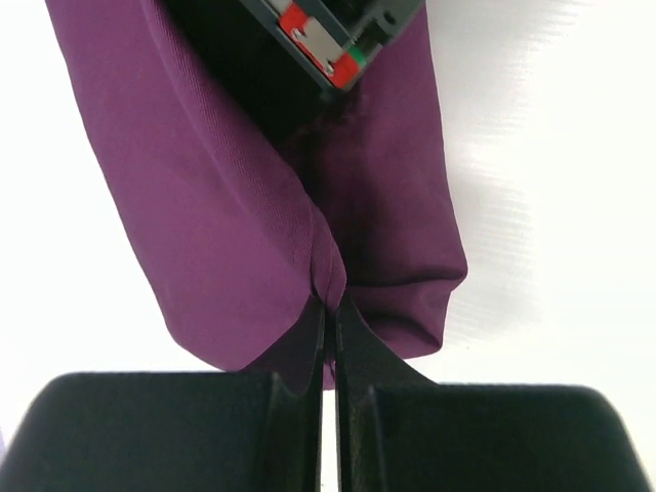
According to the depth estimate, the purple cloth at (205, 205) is 190 mm from the camera.
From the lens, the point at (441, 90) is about 201 mm away.
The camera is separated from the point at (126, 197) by 226 mm.
